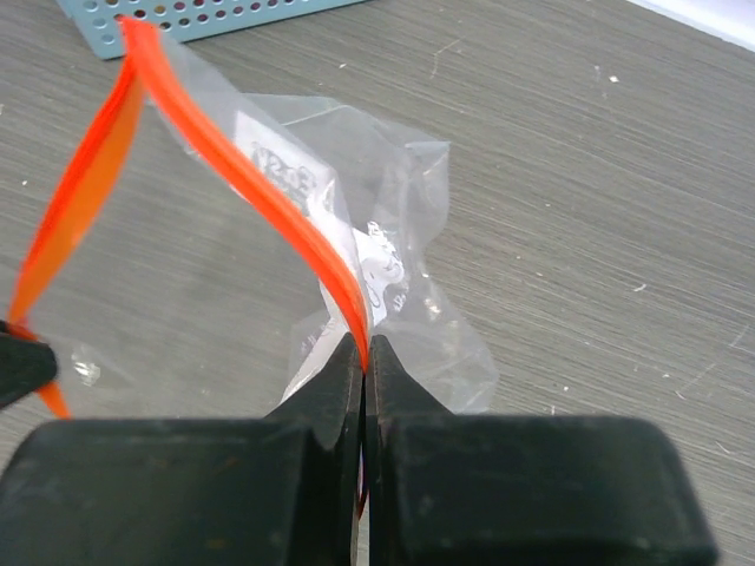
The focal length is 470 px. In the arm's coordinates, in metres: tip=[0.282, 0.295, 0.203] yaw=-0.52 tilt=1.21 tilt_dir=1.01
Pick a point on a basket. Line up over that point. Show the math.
Basket: at (190, 20)
Spot straight below the gripper: (337, 401)
Error right in the picture ≈ -0.127 m
Error up in the picture ≈ 0.289 m
Picture right, in the arm's axes = (cos(yaw), sin(yaw)) = (cos(-0.52), sin(-0.52)) = (0.868, -0.497)
Picture up, in the arm's axes = (-sin(yaw), cos(yaw)) = (0.497, 0.868)
Move = error right × picture right + error up × picture up = -0.127 × (0.868, -0.497) + 0.289 × (0.497, 0.868) = (0.033, 0.314) m
Target = tip + move = (0.282, 0.295) + (0.033, 0.314) = (0.315, 0.609) m
Distance to move = √(0.033² + 0.314²) = 0.316 m
Lined up before the move (within 0.02 m)? 0.316 ≥ 0.02, so no
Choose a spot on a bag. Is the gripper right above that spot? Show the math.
Bag: at (166, 318)
Spot straight below the gripper: (337, 401)
Error right in the picture ≈ -0.122 m
Error up in the picture ≈ 0.054 m
Picture right, in the arm's axes = (cos(yaw), sin(yaw)) = (cos(-0.52), sin(-0.52)) = (0.868, -0.497)
Picture up, in the arm's axes = (-sin(yaw), cos(yaw)) = (0.497, 0.868)
Move = error right × picture right + error up × picture up = -0.122 × (0.868, -0.497) + 0.054 × (0.497, 0.868) = (-0.079, 0.108) m
Target = tip + move = (0.282, 0.295) + (-0.079, 0.108) = (0.203, 0.403) m
Distance to move = √((-0.079)² + 0.108²) = 0.134 m
Lined up (within 0.02 m)? 0.134 ≥ 0.02, so no
